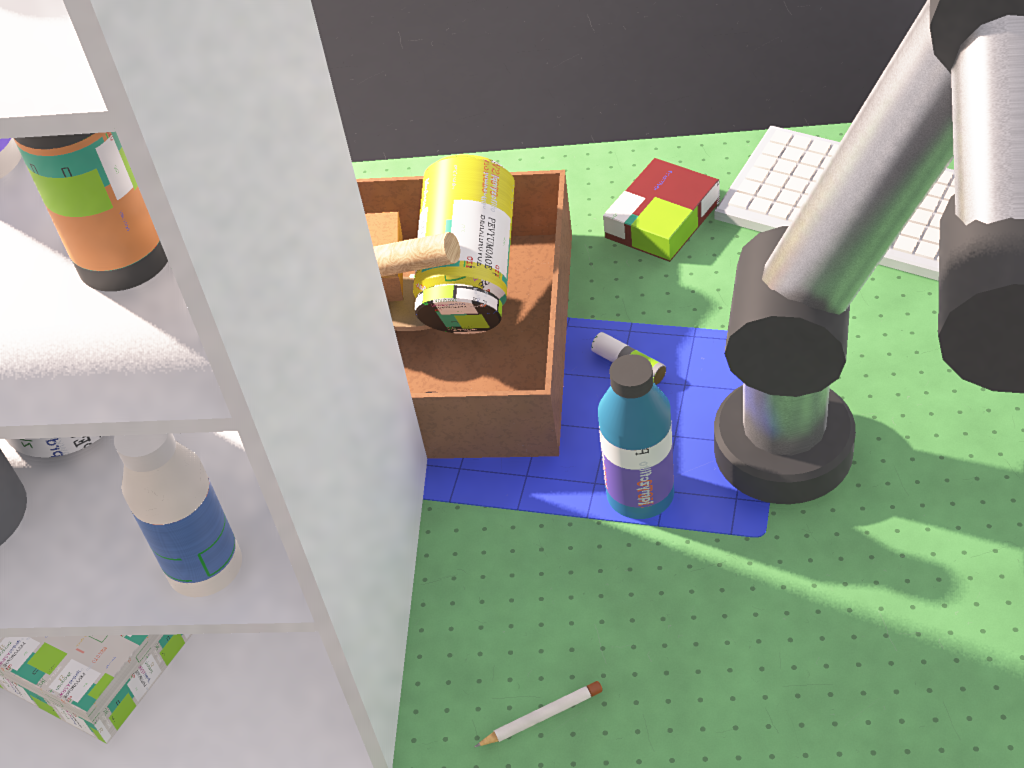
Weighing the point at (705, 157) against the bottle @ (636, 440) for camera distance, the nearer is the bottle @ (636, 440).
The segment joining the pen @ (542, 713) and the point at (102, 721) has a length of 12 in.
Measured from the camera, the point at (652, 285) is 49 in away.
Measured point to point, the box @ (661, 209) and the jar @ (482, 238) are 8 in apart.
The camera sees the box @ (661, 209) at a depth of 49 in.
The real-world distance between the bottle @ (636, 440) and the point at (693, 178) is approximately 15 in.
Of the two, the jar @ (482, 238) and the pen @ (542, 713), the farther is the jar.
